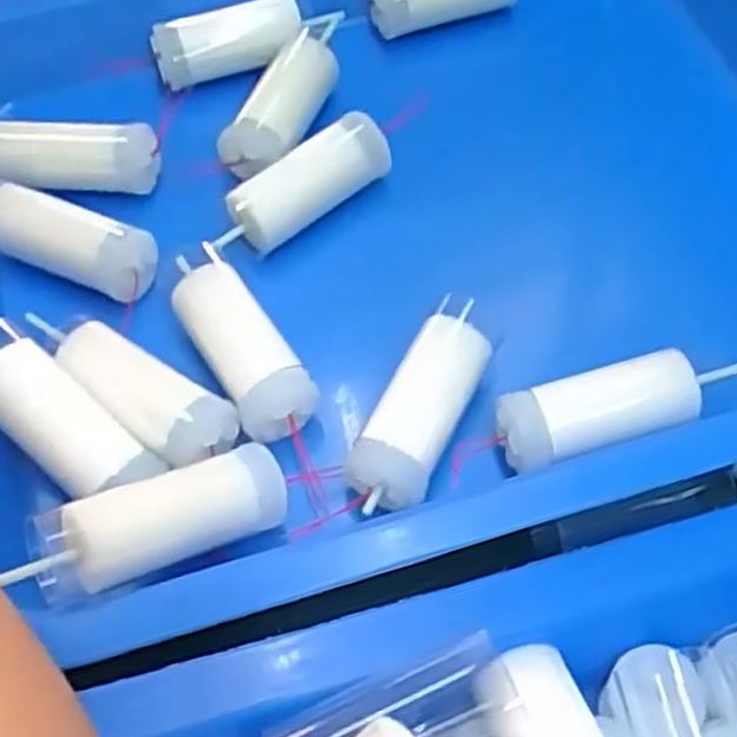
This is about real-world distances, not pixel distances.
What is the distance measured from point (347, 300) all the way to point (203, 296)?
2.32 inches

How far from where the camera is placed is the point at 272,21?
0.308m

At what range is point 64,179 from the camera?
28.2 centimetres

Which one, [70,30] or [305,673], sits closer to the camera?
[305,673]

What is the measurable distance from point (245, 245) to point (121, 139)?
0.051 m

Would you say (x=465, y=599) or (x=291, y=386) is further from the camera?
(x=291, y=386)

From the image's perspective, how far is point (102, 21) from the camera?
307 millimetres

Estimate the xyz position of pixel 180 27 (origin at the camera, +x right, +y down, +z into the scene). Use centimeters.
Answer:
(-6.1, -11.1, 30.2)

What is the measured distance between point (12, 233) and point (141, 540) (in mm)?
114

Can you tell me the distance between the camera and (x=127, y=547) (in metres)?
0.197

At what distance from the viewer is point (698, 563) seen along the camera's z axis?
203mm

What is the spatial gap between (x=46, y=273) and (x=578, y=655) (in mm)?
178

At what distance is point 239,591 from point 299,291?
115 millimetres

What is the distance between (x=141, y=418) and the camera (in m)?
0.224

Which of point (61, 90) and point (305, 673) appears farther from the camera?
point (61, 90)

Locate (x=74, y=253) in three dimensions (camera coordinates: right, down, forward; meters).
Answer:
(-0.082, -0.032, 0.257)

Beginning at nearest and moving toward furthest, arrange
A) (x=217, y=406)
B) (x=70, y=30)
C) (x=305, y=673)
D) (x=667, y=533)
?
(x=305, y=673), (x=667, y=533), (x=217, y=406), (x=70, y=30)

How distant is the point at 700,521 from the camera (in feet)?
0.678

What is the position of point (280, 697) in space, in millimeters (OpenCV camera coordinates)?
(-17, 65, 181)

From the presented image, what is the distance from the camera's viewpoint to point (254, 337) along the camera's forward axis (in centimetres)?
25.8

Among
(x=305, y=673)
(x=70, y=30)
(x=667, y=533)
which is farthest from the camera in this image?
(x=70, y=30)

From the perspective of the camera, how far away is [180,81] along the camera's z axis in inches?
12.20

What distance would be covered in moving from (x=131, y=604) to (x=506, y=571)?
80mm
